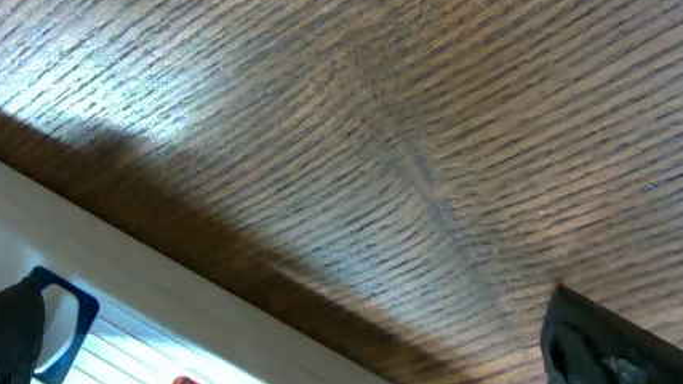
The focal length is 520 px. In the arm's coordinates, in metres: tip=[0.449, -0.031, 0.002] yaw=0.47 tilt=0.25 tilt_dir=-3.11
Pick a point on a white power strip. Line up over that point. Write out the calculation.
White power strip: pixel (176, 330)
Where the gripper would land: (309, 267)
Offset right in the picture ≈ -0.022 m
Offset up in the picture ≈ -0.007 m
Picture right, in the arm's axes = (cos(yaw), sin(yaw)) = (cos(0.47), sin(0.47)) = (0.892, 0.453)
Picture up, in the arm's axes = (-sin(yaw), cos(yaw)) = (-0.453, 0.892)
Move = offset right · picture right + offset up · picture up = -0.022 · (0.892, 0.453) + (-0.007) · (-0.453, 0.892) = (-0.016, -0.016) m
New position = tip + move = (0.449, -0.031) + (-0.016, -0.016) = (0.433, -0.047) m
Length of the move = √((-0.016)² + (-0.016)²) = 0.023 m
Lined up already (within 0.02 m)? 0.023 ≥ 0.02, so no
